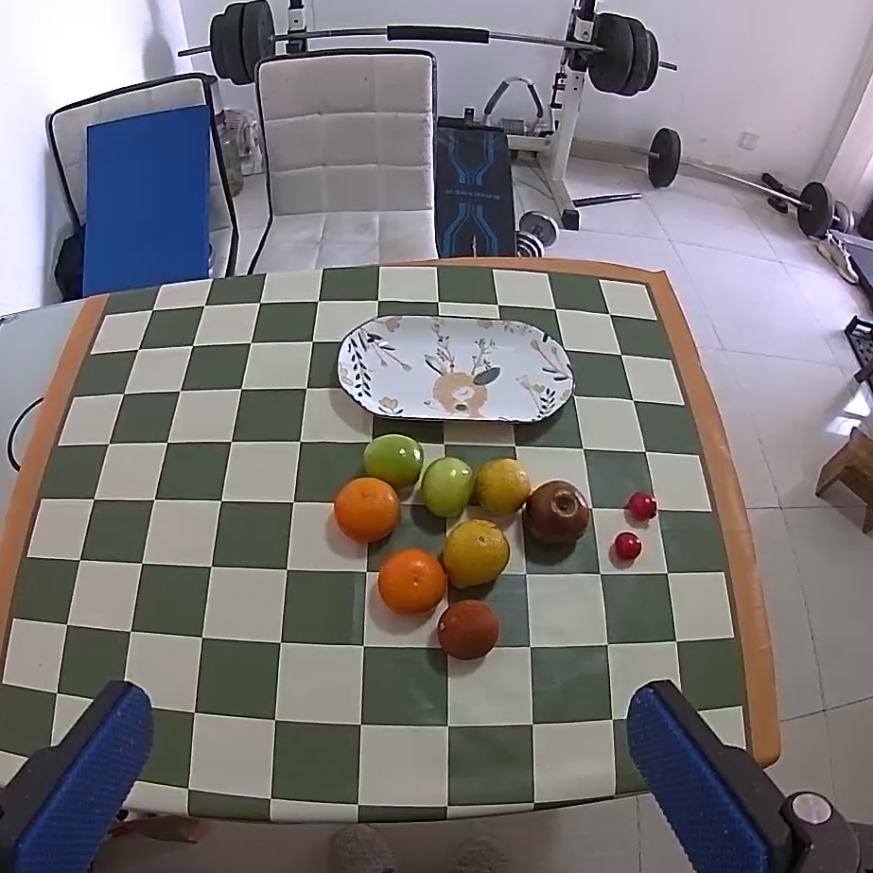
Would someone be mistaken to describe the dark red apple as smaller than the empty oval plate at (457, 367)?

no

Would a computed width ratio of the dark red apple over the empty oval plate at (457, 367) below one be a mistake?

no

